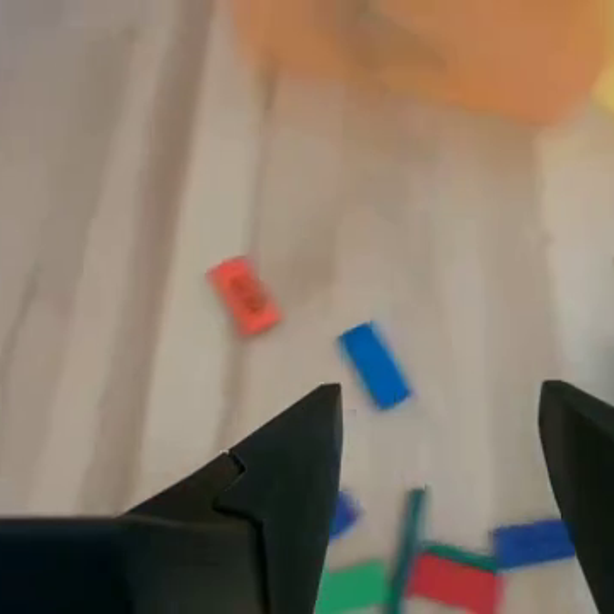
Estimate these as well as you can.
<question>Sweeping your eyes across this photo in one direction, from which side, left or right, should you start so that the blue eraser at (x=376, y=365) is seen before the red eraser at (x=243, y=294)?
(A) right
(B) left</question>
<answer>A</answer>
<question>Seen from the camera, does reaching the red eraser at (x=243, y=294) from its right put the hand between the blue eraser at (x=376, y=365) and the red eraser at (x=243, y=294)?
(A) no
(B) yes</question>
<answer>B</answer>
